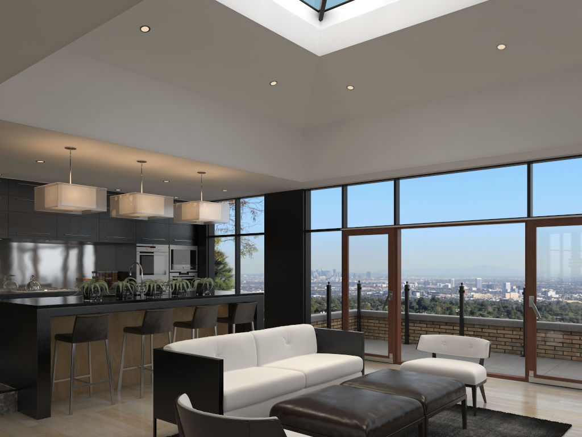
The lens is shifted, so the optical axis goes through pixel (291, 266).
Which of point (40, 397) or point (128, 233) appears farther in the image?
point (128, 233)

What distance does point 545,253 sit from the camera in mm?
6055

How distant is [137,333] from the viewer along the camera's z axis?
5.57m

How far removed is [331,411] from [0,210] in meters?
6.25

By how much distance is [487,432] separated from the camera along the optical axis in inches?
169

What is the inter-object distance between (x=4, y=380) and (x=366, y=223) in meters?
5.20

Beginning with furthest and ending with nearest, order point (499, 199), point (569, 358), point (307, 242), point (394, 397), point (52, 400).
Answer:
point (307, 242), point (499, 199), point (569, 358), point (52, 400), point (394, 397)

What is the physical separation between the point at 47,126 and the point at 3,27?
2.16m

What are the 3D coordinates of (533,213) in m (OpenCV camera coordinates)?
(3.00, -0.66, 6.22)

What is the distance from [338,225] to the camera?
808 centimetres

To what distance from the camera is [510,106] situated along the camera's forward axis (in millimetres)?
5807

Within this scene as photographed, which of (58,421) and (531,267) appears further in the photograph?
(531,267)

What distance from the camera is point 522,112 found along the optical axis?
5.73 m

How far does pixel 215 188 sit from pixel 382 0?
407cm

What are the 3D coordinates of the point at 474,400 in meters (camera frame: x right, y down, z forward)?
(1.74, 1.27, 4.75)

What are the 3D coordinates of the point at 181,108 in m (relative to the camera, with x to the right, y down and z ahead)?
(-1.31, -1.88, 5.98)

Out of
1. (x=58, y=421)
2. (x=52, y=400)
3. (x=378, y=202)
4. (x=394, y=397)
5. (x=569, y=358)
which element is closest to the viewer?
(x=394, y=397)

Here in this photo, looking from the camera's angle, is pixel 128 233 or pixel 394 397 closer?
pixel 394 397

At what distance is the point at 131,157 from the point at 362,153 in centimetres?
312

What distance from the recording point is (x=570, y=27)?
4.84 metres

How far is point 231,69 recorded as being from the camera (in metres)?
5.83

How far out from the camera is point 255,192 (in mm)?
8780

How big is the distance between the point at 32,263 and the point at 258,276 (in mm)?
3814
